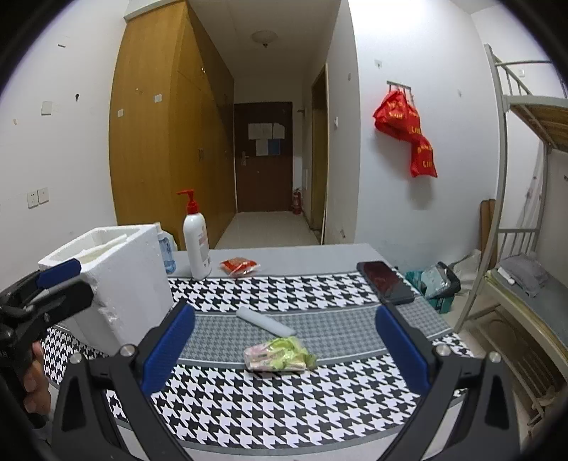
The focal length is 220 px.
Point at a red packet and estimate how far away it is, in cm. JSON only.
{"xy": [239, 266], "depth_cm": 47.3}
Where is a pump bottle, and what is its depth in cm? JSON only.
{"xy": [196, 241], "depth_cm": 43.1}
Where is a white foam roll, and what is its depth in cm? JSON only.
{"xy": [265, 321], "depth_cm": 32.9}
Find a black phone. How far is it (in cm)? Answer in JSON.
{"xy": [385, 282], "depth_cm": 41.9}
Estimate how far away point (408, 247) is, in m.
1.483
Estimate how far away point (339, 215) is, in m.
1.745
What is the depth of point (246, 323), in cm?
33.8
